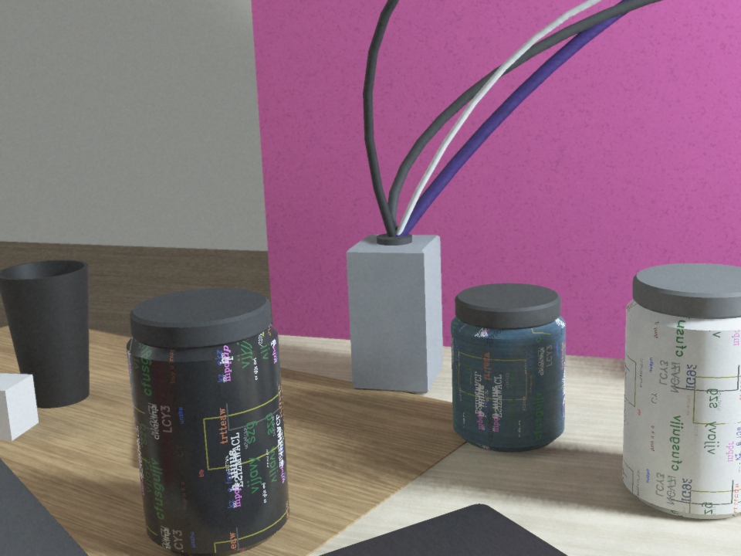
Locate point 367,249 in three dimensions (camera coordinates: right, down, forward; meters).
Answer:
(-0.002, -0.023, 0.767)

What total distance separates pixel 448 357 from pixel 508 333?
0.237 metres

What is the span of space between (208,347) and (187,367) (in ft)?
0.050

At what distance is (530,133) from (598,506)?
60.8cm

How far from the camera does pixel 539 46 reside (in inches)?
30.57

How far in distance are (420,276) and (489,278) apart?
1.377 ft

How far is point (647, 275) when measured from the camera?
1.894 feet

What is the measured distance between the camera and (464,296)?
2.206ft

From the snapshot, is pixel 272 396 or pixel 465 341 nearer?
pixel 272 396

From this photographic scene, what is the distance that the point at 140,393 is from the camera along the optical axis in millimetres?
526

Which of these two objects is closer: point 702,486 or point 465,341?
point 702,486

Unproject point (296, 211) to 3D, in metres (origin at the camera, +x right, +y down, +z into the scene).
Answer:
(-0.096, -0.087, 1.233)

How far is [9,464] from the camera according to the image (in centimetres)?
67.8

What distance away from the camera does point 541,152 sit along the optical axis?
3.633 ft

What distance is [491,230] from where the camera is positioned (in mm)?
1150

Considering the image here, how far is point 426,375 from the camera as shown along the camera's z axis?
2.551 feet
